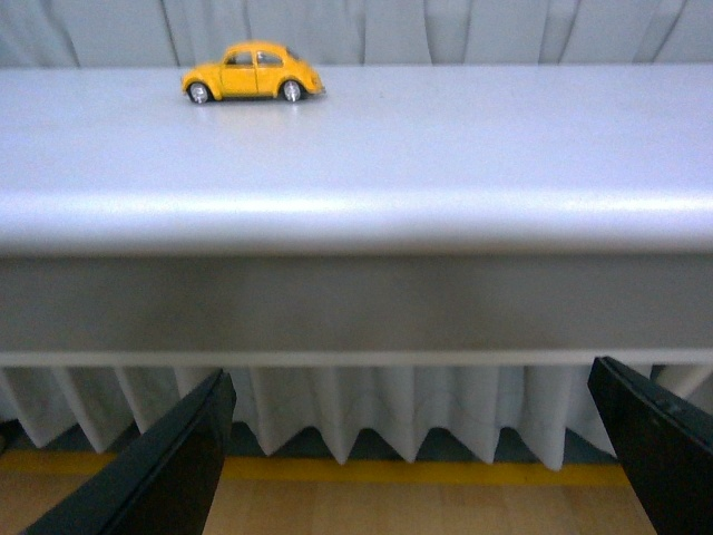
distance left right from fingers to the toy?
Estimate: 9.0 centimetres to the left.
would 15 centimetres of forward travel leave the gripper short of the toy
yes
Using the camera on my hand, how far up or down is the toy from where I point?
Move 3.5 centimetres up.
